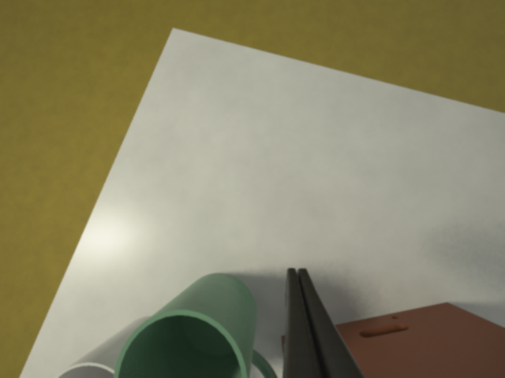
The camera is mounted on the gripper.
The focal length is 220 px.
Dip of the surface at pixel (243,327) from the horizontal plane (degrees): 90
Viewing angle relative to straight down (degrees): 10
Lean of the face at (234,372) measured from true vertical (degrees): 0
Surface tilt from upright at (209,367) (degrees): 0
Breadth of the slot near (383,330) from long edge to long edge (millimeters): 12
